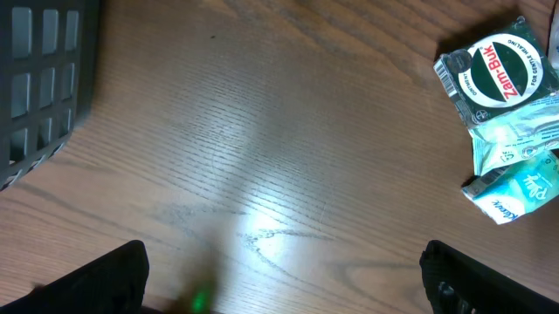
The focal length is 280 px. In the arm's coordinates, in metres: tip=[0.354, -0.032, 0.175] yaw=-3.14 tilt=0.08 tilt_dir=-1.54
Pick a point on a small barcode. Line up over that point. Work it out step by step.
Small barcode: pixel (441, 71)
Spot straight below the gripper: (281, 122)
Gap right in the image ≈ 0.131 m
Gap up in the image ≈ 0.050 m
Image right, in the arm's axes = (cos(yaw), sin(yaw)) = (cos(-3.14), sin(-3.14)) = (-1.000, -0.002)
Image up, in the arm's axes = (-sin(yaw), cos(yaw)) = (0.002, -1.000)
Move = gap right × image right + gap up × image up = 0.131 × (-1.000, -0.002) + 0.050 × (0.002, -1.000) = (-0.131, -0.050) m
Target = tip + move = (0.354, -0.032) + (-0.131, -0.050) = (0.223, -0.082) m
Length of the move = √((-0.131)² + (-0.050)²) = 0.140 m
Lined up to begin with (within 0.02 m)? 0.140 ≥ 0.02, so no
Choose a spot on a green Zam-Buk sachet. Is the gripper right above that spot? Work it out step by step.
Green Zam-Buk sachet: pixel (498, 75)
Spot straight below the gripper: (281, 122)
Gap right in the image ≈ 0.164 m
Gap up in the image ≈ 0.049 m
Image right, in the arm's axes = (cos(yaw), sin(yaw)) = (cos(-3.14), sin(-3.14)) = (-1.000, -0.002)
Image up, in the arm's axes = (-sin(yaw), cos(yaw)) = (0.002, -1.000)
Move = gap right × image right + gap up × image up = 0.164 × (-1.000, -0.002) + 0.049 × (0.002, -1.000) = (-0.164, -0.049) m
Target = tip + move = (0.354, -0.032) + (-0.164, -0.049) = (0.190, -0.081) m
Length of the move = √((-0.164)² + (-0.049)²) = 0.171 m
Lined up (within 0.02 m)? 0.171 ≥ 0.02, so no
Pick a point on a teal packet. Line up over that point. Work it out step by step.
Teal packet: pixel (517, 187)
Spot straight below the gripper: (281, 122)
Gap right in the image ≈ 0.213 m
Gap up in the image ≈ -0.048 m
Image right, in the arm's axes = (cos(yaw), sin(yaw)) = (cos(-3.14), sin(-3.14)) = (-1.000, -0.002)
Image up, in the arm's axes = (-sin(yaw), cos(yaw)) = (0.002, -1.000)
Move = gap right × image right + gap up × image up = 0.213 × (-1.000, -0.002) + (-0.048) × (0.002, -1.000) = (-0.213, 0.048) m
Target = tip + move = (0.354, -0.032) + (-0.213, 0.048) = (0.141, 0.016) m
Length of the move = √((-0.213)² + 0.048²) = 0.218 m
Lined up to begin with (within 0.02 m)? 0.218 ≥ 0.02, so no
